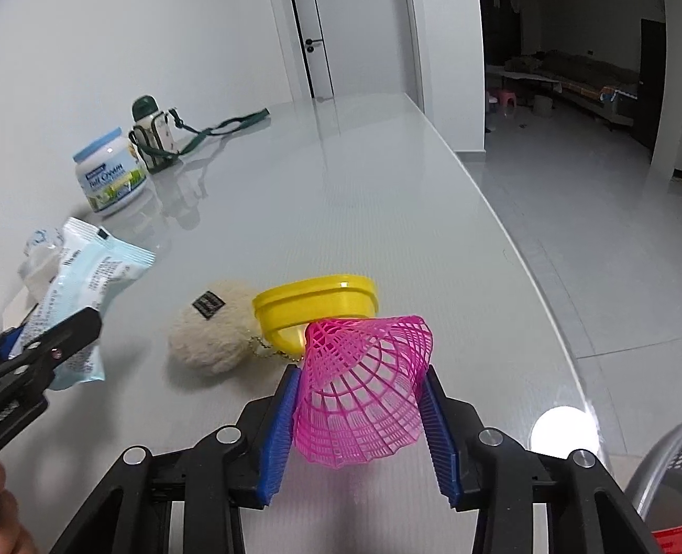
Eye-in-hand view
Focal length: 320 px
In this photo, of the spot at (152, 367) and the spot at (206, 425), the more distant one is the spot at (152, 367).
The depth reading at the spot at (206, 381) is 206 millimeters.
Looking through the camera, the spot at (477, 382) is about 171 millimeters away.
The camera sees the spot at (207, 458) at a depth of 65 millimeters.
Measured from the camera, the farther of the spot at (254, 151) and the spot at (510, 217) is the spot at (510, 217).
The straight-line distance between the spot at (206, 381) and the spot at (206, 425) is 35 millimeters.
